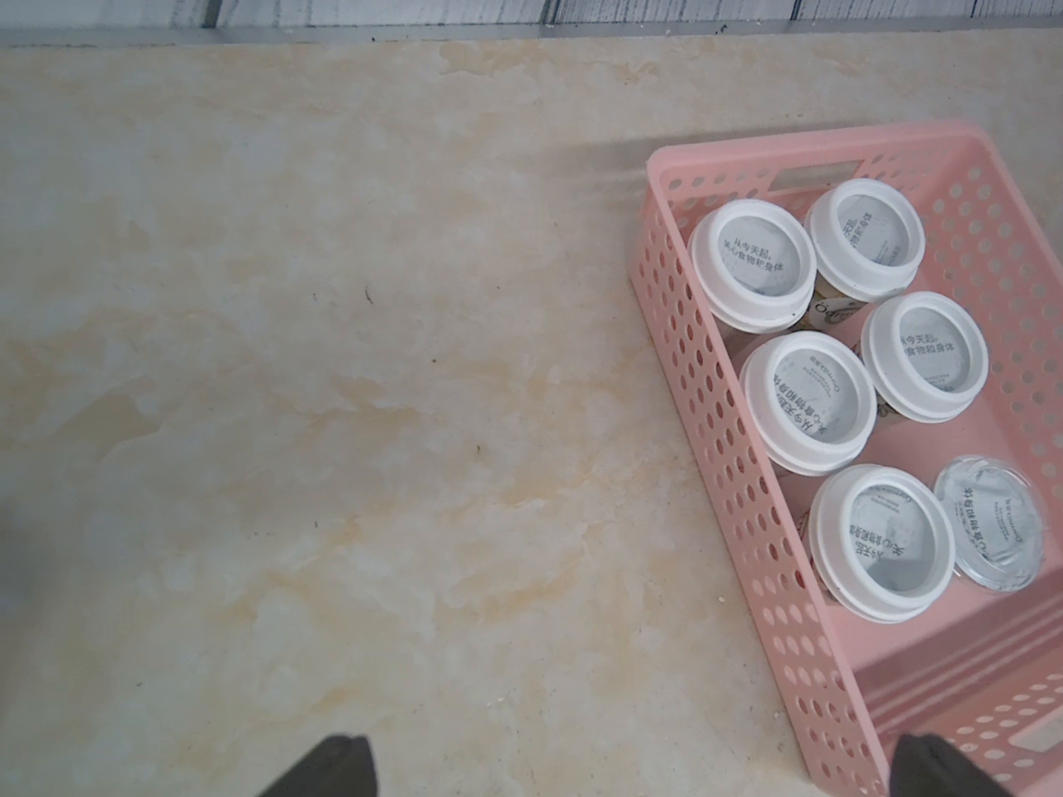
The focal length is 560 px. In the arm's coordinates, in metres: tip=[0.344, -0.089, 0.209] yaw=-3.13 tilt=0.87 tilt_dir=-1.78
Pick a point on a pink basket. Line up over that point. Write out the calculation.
Pink basket: at (1051, 673)
Spot straight below the gripper: (516, 691)
Error right in the image ≈ 0.309 m
Error up in the image ≈ 0.004 m
Image right, in the arm's axes = (cos(yaw), sin(yaw)) = (cos(-3.13), sin(-3.13)) = (-1.000, -0.012)
Image up, in the arm's axes = (-sin(yaw), cos(yaw)) = (0.012, -1.000)
Move = error right · image right + error up · image up = 0.309 · (-1.000, -0.012) + 0.004 · (0.012, -1.000) = (-0.309, -0.008) m
New position = tip + move = (0.344, -0.089) + (-0.309, -0.008) = (0.035, -0.097) m
Length of the move = √((-0.309)² + (-0.008)²) = 0.309 m
Already lined up (within 0.02 m)? 0.309 ≥ 0.02, so no
